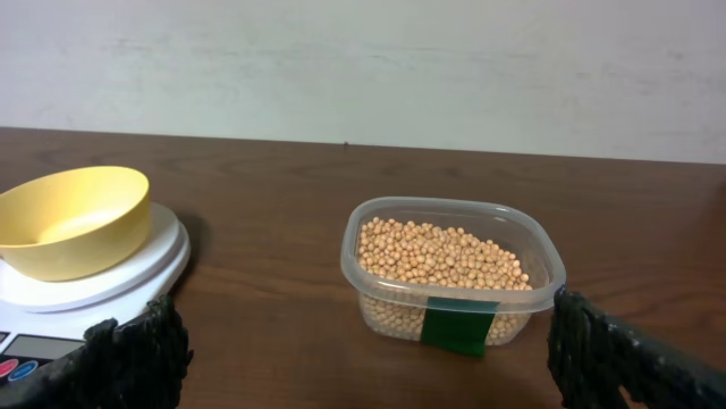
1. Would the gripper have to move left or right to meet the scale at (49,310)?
left
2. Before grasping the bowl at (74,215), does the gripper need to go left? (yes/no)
yes
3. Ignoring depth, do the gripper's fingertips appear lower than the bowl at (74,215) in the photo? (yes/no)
yes
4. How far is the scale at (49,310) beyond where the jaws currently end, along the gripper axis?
5.5 in
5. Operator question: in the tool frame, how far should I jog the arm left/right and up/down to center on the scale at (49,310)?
9.2 in left, 4.5 in down
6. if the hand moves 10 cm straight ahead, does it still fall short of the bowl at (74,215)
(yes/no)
yes
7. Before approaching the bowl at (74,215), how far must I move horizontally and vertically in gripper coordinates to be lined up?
10.3 in left, 3.1 in down
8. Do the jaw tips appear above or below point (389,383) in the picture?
above
